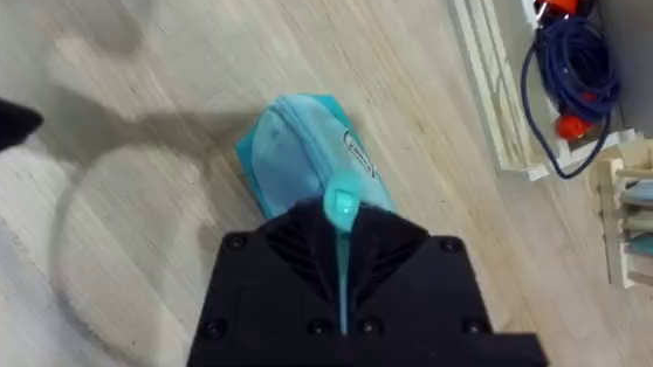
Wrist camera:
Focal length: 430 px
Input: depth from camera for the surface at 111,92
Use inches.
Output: 11.3
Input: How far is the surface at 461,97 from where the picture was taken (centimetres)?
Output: 35.7
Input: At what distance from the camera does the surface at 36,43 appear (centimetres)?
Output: 27.4
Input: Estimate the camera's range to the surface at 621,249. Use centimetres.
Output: 39.7
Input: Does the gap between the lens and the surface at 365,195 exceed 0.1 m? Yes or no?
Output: Yes
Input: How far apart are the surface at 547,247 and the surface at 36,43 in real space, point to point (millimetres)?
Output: 431
